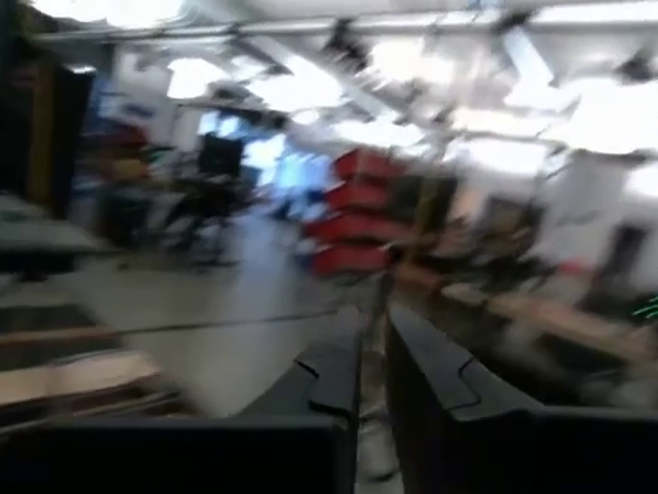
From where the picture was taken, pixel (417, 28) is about 3.318 meters away.
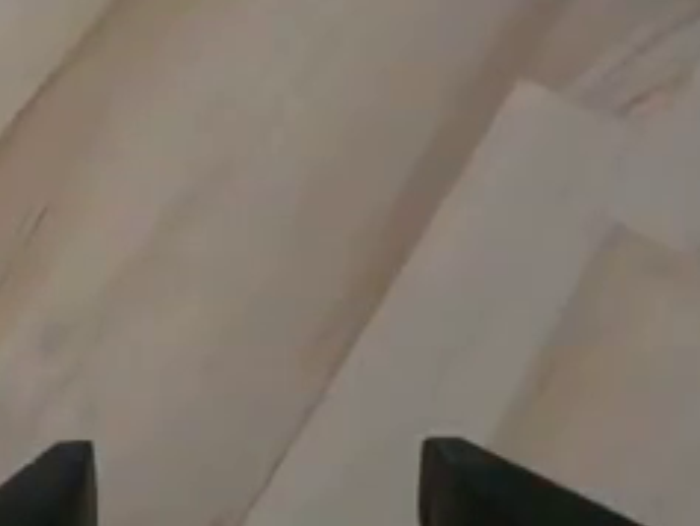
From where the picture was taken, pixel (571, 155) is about 0.323 meters away.
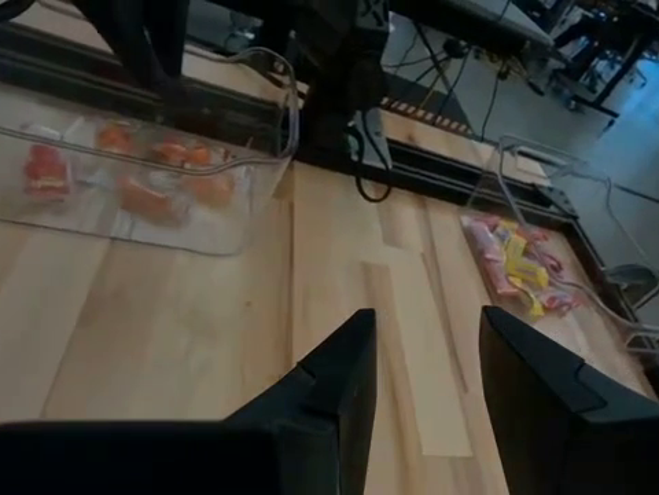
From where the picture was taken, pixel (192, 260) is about 0.355 meters away.
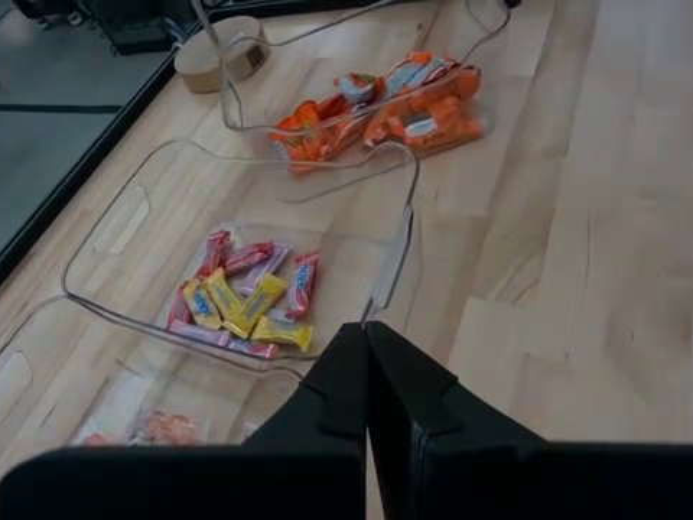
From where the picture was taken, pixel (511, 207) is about 0.403 meters away.
